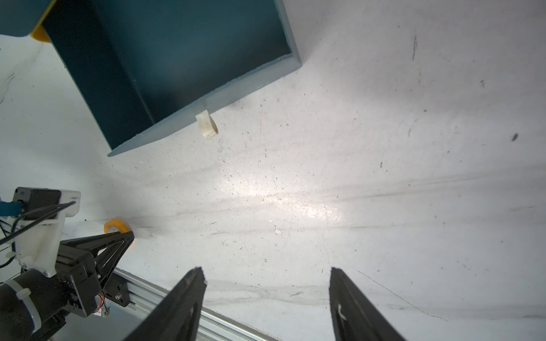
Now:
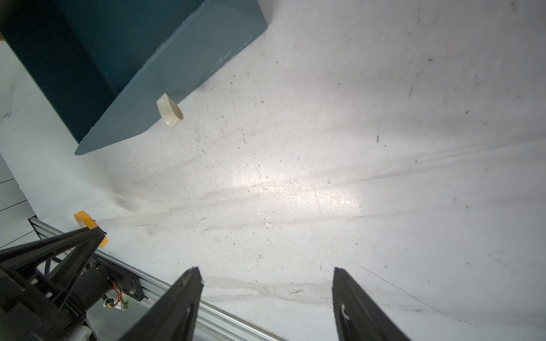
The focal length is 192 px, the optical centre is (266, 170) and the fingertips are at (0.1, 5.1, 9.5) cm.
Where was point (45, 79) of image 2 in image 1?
[84, 84]
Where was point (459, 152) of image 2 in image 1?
[441, 180]
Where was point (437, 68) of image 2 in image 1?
[429, 116]
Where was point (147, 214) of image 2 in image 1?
[151, 216]
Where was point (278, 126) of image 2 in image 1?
[299, 146]
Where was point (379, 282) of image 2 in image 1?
[372, 283]
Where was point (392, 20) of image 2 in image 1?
[400, 78]
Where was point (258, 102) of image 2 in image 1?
[283, 124]
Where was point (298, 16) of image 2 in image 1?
[327, 62]
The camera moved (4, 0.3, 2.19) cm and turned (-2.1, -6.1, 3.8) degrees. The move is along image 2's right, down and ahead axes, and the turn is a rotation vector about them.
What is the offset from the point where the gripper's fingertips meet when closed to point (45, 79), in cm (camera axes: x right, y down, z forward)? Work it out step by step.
Same point in image 1: (84, 84)
Lens distortion: small
Corrected for the turn = (84, 84) rotated by (2.1, 6.1, -3.8) degrees = (112, 94)
Shift in x = 112 - 45 = 67 px
Pixels from centre = 112 - 266 = -154 px
Depth = (focal length * move right - pixels from centre * move ahead) / shift = (192 * 4 - (-154) * 2.19) / 67 = (768 - (-337.26)) / 67 = 1105.26 / 67 = 16.5 cm
Right of the camera ~ -19.1 cm
Down from the camera ~ -7.3 cm
Offset = (right, down, depth) - fingertips = (-19.1, -7.3, 16.5) - (0.1, 5.1, 9.5) = (-19.2, -12.4, 7.0) cm
Between the fingers? no
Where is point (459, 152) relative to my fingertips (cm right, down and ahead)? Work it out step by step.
Same point in image 1: (441, 180)
Lens distortion: small
Corrected for the turn = (441, 180) rotated by (2.1, 6.1, -3.8) degrees = (483, 160)
Shift in x = 483 - 459 = 24 px
Pixels from centre = 483 - 266 = 217 px
Depth = (focal length * move right - pixels from centre * move ahead) / shift = (192 * 4 - 217 * 2.19) / 24 = (768 - 475.23) / 24 = 292.77 / 24 = 12.2 cm
Right of the camera = (x - centre x) * depth / focal length = (459 - 266) * 12.2 / 192 = 12.3 cm
Down from the camera = (y - centre y) * depth / focal length = (152 - 170) * 12.2 / 192 = -1.1 cm
Offset = (right, down, depth) - fingertips = (12.3, -1.1, 12.2) - (0.1, 5.1, 9.5) = (12.2, -6.2, 2.7) cm
Between the fingers? no
